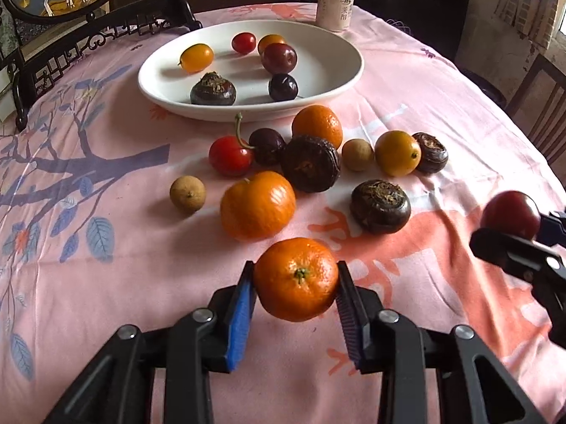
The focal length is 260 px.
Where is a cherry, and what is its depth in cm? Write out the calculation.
Location: (230, 156)
Edges: (215, 170), (241, 147)
Size in the image = sqrt((241 - 215)**2 + (170 - 147)**2) = 35 px
Actual size ~ 2.5 cm
Depth = focal length * actual size / size in the image = 260 * 2.5 / 35 = 18.6 cm
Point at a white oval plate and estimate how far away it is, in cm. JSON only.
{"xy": [336, 74], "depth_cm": 26.6}
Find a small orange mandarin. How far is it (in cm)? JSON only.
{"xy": [296, 277], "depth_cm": 9.9}
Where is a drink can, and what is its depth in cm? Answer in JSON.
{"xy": [335, 12], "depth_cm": 36.6}
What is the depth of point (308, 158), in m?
0.167
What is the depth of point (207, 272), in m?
0.146
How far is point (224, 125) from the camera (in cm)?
21.9
